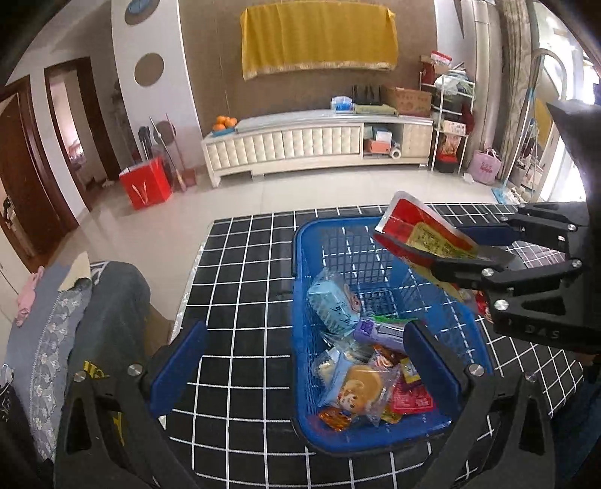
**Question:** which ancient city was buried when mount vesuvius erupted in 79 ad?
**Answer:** pompeii was buried by the eruption.

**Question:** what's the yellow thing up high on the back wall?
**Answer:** it's a yellow cloth hung like a cover.

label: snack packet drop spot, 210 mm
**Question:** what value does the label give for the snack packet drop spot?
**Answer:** 210 mm

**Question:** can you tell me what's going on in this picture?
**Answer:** robot grippers are working over a basket of packaged snacks on a checked table in a living room, with one gripper holding up a packet.

**Question:** Work out whether the white cabinet located at (301, 145) or the blue plastic basket located at (301, 286) is the more distant one.
**Answer:** The white cabinet

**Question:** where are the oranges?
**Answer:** they're on the left end of the long white cabinet by the wall.

**Question:** Please report the distance between the lens and the spot at (319, 310).
**Answer:** Around 28.0 centimeters

**Question:** camera to the spot at (382, 339) longer than camera to the red bag located at (145, 184)?
**Answer:** No

**Question:** More than 20 centimeters between the camera and the spot at (198, 308)?
**Answer:** Yes

